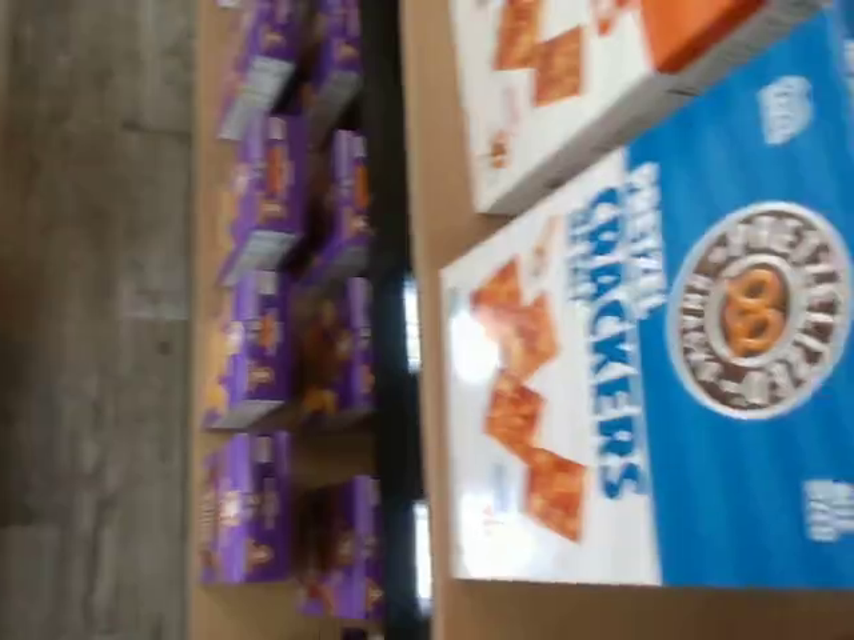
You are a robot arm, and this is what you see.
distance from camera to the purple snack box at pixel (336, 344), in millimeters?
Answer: 913 millimetres
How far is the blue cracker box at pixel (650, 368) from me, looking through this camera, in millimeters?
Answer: 246 millimetres
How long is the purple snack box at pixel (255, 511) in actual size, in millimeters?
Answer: 138 millimetres
